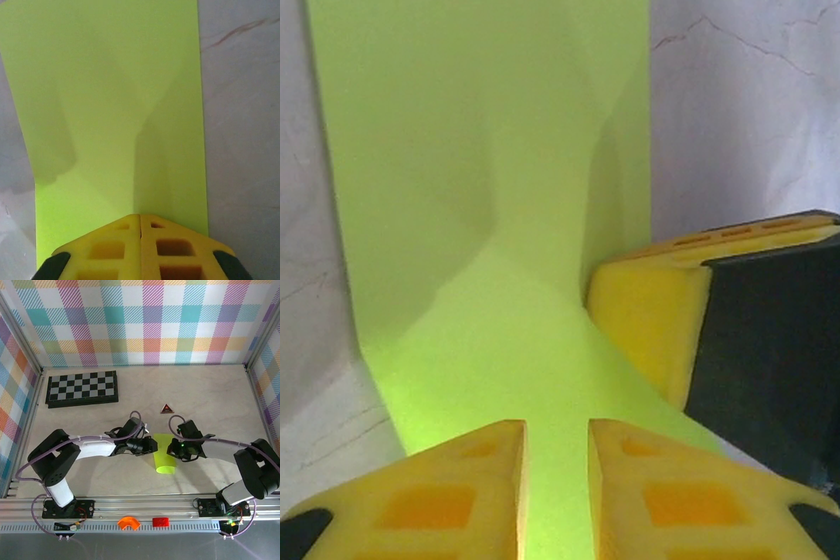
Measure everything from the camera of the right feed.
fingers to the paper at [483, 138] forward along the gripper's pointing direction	50 mm
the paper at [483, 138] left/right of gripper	Left
